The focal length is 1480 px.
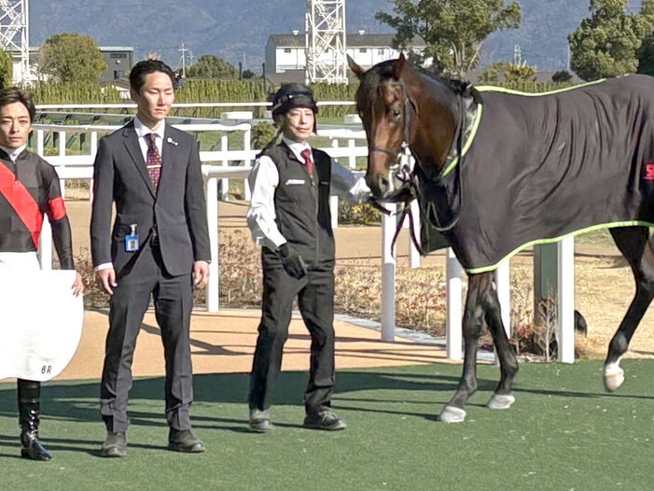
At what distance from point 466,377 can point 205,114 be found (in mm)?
39885

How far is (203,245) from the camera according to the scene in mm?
5913

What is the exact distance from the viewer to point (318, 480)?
17.6 feet

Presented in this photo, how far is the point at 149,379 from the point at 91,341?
134 centimetres

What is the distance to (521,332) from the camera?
27.8 ft

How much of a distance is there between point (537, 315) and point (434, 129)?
237cm

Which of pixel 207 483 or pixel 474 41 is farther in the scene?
pixel 474 41

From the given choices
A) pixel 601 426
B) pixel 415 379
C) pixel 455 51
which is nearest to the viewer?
pixel 601 426

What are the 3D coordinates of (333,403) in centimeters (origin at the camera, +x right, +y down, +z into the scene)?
(3, 73, 682)

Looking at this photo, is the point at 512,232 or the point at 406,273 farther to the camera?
the point at 406,273

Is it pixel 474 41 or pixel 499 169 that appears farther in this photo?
pixel 474 41

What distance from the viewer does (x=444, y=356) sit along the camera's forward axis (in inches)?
324

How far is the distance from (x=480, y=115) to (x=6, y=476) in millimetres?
2520

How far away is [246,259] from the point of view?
11.1 metres

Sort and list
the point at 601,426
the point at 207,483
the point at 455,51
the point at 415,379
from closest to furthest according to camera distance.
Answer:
the point at 207,483 → the point at 601,426 → the point at 415,379 → the point at 455,51

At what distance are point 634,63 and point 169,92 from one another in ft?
213

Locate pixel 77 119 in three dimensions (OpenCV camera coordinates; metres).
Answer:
(-5.72, -2.90, 33.92)

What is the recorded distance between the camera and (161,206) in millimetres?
5772

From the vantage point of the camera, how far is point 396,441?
6.02m

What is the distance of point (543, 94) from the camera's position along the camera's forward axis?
6.73 m

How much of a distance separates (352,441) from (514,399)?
1097 millimetres

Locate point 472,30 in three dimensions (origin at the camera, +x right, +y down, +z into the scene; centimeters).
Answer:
(635, -938, 6452)

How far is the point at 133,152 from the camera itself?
5.77 meters
